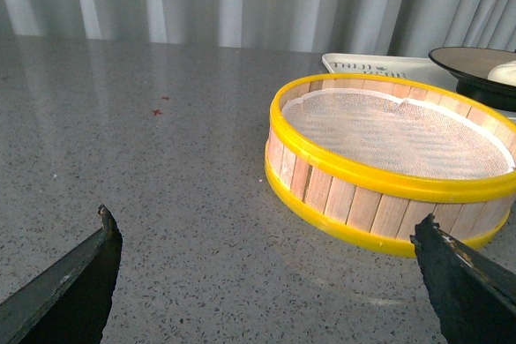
the round wooden steamer basket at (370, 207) sideways correction - Right: 3.5 inches
gripper approach distance the round wooden steamer basket - 4.8 inches
